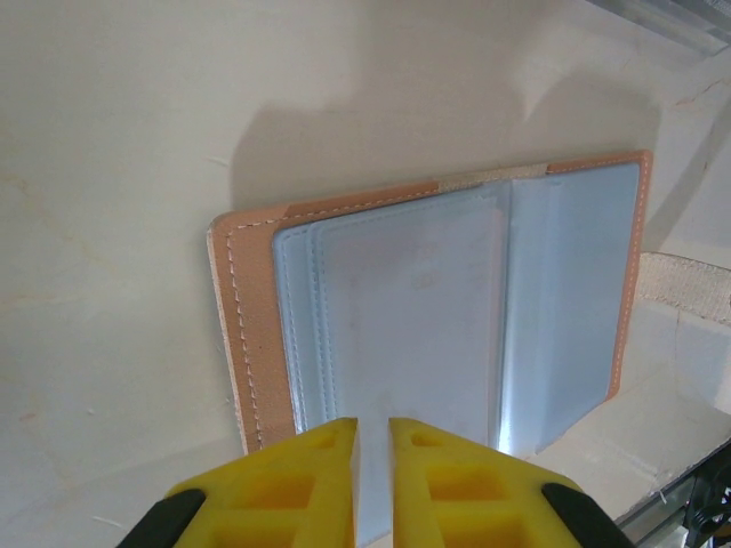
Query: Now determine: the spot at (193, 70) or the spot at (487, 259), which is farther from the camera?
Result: the spot at (487, 259)
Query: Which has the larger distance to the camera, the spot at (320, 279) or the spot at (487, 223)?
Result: the spot at (487, 223)
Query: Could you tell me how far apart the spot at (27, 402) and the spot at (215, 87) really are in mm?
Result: roughly 68 millimetres
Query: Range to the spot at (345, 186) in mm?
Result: roughly 104 millimetres
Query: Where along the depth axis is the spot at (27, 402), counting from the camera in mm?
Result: roughly 81 millimetres
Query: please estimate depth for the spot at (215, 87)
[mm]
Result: roughly 85 millimetres
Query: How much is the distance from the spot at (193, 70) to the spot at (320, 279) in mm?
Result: roughly 47 millimetres
